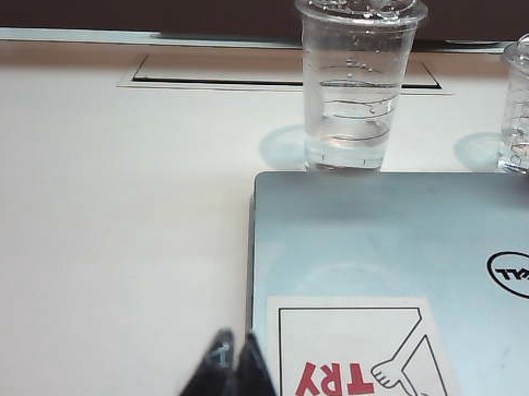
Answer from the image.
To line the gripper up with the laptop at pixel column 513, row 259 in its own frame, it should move 15.1 centimetres to the right and 13.2 centimetres down.
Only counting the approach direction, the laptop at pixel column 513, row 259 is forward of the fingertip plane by 17.9 centimetres.
